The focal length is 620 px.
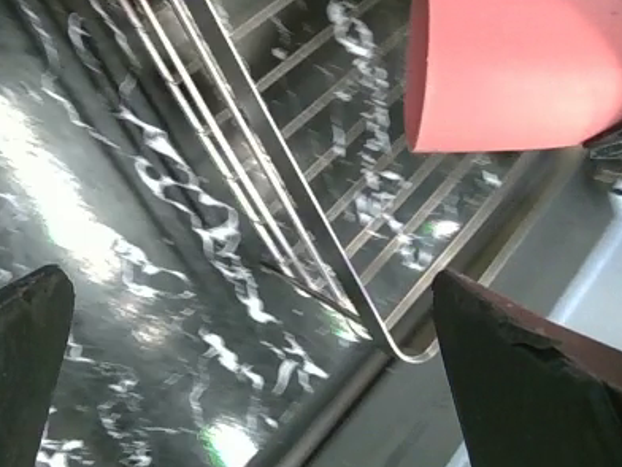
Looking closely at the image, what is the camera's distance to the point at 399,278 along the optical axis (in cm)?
46.2

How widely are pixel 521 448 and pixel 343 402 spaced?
1.128 feet

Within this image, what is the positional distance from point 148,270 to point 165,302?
0.070 feet

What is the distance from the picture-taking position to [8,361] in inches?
4.25

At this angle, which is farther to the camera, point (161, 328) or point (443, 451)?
point (443, 451)

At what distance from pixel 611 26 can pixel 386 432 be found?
0.326 metres

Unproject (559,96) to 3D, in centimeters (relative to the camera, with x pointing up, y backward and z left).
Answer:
(5.2, -24.0, -9.4)

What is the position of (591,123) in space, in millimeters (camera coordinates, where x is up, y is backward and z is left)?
(44, -251, -110)

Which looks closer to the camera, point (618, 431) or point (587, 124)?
point (618, 431)

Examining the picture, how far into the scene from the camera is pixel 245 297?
1.222ft

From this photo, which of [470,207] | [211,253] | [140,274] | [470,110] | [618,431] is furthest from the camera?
[470,207]

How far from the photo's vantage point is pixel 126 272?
0.320 metres

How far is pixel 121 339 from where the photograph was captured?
0.323 meters

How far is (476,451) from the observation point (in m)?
0.126

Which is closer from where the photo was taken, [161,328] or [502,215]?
[161,328]

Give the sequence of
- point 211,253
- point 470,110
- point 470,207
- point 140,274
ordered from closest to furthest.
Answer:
point 470,110 → point 140,274 → point 211,253 → point 470,207

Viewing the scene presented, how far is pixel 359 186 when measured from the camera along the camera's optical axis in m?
0.425

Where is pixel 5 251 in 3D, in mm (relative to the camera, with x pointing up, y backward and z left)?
(-9, -279, 143)

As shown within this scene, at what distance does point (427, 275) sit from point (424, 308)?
0.026m

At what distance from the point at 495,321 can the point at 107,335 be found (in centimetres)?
24.8

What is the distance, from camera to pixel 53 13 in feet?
0.918

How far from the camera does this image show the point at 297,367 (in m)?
0.407

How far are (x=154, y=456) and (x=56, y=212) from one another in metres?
0.149
